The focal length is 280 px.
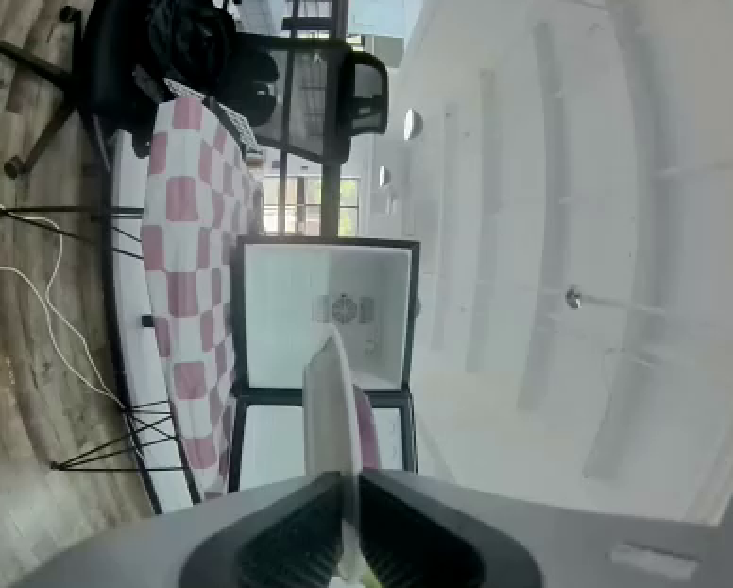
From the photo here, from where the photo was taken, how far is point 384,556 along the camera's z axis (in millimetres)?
76

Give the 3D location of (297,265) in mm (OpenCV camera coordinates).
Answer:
(-225, -97, 925)

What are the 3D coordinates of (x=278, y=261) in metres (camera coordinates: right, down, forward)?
(-0.287, -0.111, 0.916)

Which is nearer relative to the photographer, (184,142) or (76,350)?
(184,142)

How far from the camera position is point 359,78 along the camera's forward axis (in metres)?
0.99

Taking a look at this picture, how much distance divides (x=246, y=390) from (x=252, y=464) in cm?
21.6

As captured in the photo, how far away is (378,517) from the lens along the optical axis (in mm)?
82

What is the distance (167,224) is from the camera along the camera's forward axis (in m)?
0.47

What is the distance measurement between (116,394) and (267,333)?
0.93m

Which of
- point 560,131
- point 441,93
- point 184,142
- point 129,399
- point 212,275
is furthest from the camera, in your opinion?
point 441,93

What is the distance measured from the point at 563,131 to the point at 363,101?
3.38 metres

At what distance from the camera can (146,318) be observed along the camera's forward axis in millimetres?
1188

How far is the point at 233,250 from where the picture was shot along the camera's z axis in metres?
0.74

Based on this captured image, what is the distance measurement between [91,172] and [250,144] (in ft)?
2.59

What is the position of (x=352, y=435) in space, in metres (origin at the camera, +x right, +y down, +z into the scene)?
(-0.005, 0.057, 0.105)

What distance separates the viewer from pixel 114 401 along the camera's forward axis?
3.267 feet

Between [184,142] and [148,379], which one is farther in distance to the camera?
[148,379]

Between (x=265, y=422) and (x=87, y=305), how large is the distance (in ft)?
3.37

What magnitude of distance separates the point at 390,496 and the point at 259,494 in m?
0.04

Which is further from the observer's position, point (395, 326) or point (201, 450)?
point (395, 326)

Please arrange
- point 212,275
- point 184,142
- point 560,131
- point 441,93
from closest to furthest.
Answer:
point 184,142, point 212,275, point 560,131, point 441,93

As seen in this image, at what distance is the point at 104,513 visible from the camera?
2.495ft

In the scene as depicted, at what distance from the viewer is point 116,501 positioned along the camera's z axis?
0.86 m
